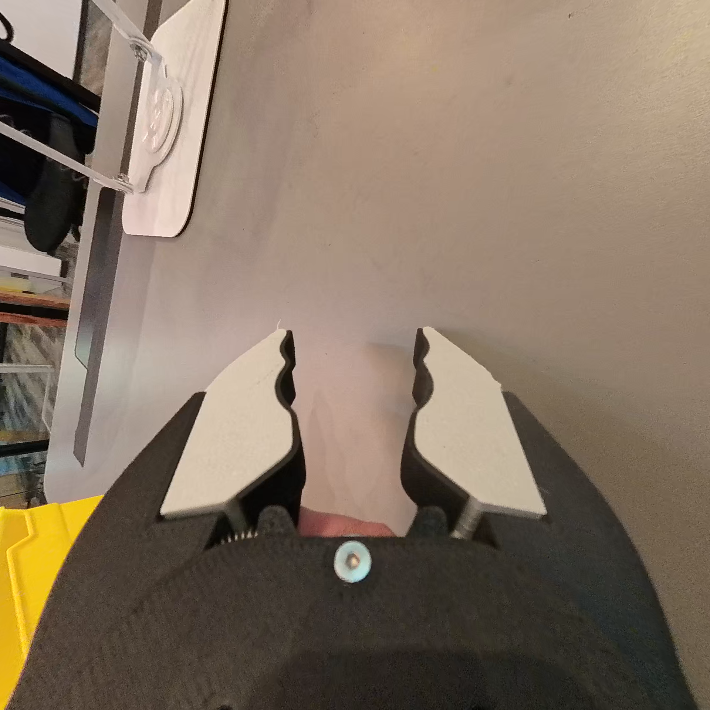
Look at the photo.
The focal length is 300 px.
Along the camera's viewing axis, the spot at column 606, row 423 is 0.11 meters out.
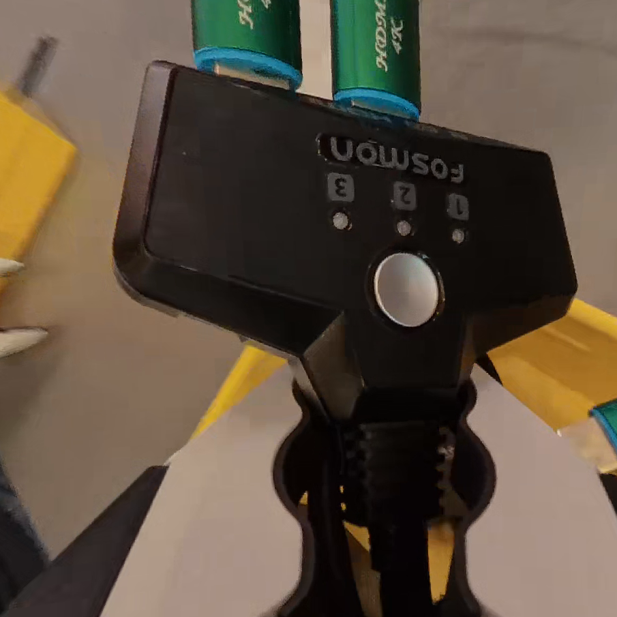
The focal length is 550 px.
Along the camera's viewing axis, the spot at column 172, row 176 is 0.10 meters out.
